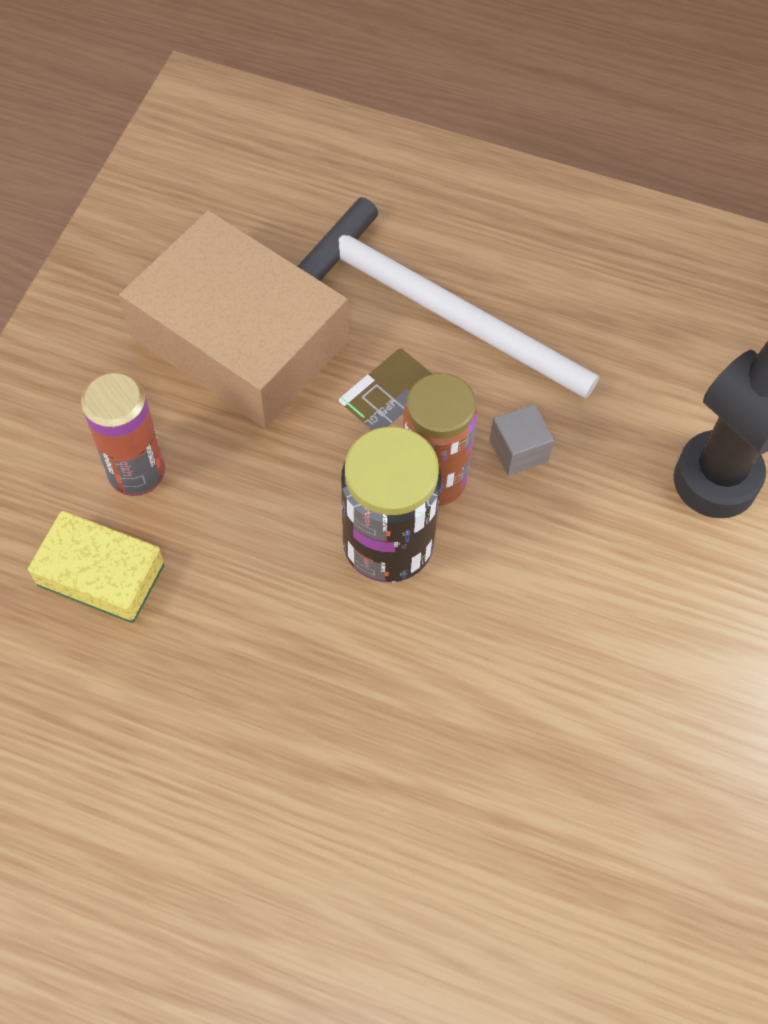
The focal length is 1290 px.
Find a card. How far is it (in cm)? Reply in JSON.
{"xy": [384, 390], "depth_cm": 124.0}
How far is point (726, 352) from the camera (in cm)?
126.7
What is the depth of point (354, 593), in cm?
114.5
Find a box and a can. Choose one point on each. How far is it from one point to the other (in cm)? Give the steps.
Box: pixel (236, 317), depth ≈ 119.2 cm
Can: pixel (124, 433), depth ≈ 108.2 cm
Difference across the image ≈ 14.0 cm
Depth difference = 119.2 - 108.2 = 11.0 cm
Straight-line distance = sqrt(difference across the image^2 + depth difference^2) = sqrt(14.0^2 + 11.0^2) = 17.8 cm
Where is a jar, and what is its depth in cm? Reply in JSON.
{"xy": [444, 426], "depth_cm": 106.3}
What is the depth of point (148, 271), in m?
1.214
